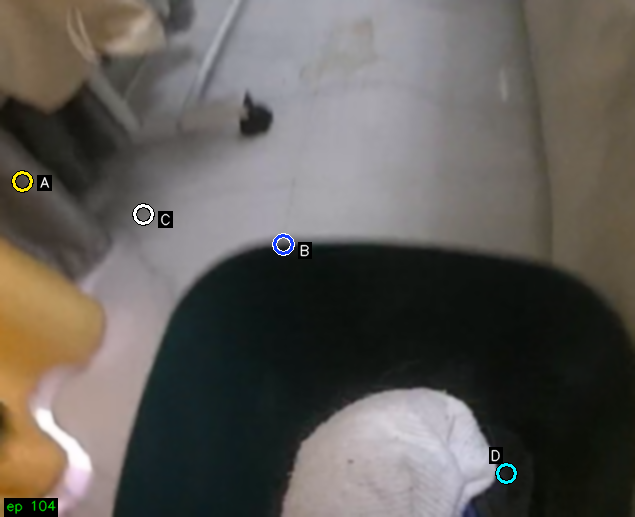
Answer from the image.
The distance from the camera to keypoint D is 37.6 cm.
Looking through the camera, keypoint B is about 24.1 cm away.
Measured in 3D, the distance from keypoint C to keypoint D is 60.4 cm.
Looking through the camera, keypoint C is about 73.1 cm away.
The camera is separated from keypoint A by 55.4 cm.
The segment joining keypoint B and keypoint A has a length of 48.3 cm.
